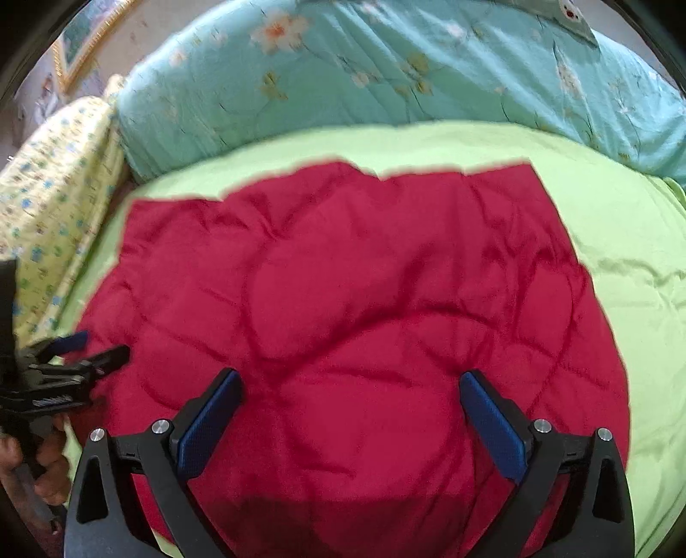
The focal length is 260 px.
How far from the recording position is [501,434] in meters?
0.067

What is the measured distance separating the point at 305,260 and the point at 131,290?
0.583ft

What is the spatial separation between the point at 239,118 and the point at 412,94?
1.074ft

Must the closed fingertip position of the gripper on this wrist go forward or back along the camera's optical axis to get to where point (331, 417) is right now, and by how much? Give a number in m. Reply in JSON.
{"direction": "back", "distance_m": 0.029}

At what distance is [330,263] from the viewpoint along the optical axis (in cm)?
13.5

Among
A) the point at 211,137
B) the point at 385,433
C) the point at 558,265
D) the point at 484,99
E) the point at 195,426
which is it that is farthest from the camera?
the point at 211,137

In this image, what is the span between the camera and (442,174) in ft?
0.530

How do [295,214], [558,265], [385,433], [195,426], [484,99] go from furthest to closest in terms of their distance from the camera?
[484,99] > [295,214] > [558,265] > [385,433] > [195,426]

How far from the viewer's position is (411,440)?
3.60 inches

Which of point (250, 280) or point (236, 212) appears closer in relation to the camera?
point (250, 280)

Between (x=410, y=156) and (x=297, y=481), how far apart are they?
392mm

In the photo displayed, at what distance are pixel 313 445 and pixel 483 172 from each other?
200 mm

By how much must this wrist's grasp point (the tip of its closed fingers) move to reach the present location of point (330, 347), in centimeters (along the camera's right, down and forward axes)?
(-0.9, -1.3, -1.4)

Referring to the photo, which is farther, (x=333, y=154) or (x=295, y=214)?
(x=333, y=154)

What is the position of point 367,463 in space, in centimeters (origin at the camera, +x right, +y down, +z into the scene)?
(0.8, 6.6, 8.7)

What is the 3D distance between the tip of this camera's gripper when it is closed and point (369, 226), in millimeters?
75

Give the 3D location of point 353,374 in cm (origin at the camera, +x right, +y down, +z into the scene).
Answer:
(0.2, 3.5, 11.0)

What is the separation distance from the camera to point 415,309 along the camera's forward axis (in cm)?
11.8

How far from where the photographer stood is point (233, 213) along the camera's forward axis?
19.1cm

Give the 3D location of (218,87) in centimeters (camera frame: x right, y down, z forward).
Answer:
(-25.0, -39.5, 34.5)

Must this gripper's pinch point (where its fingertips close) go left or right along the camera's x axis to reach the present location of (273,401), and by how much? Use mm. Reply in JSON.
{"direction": "left", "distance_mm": 34}

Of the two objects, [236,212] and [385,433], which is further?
[236,212]

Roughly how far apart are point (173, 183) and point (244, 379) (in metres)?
0.597

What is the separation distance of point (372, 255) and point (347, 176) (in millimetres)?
87

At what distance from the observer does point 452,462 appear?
0.281 feet

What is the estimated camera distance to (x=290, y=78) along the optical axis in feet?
1.108

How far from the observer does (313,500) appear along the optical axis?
8.0cm
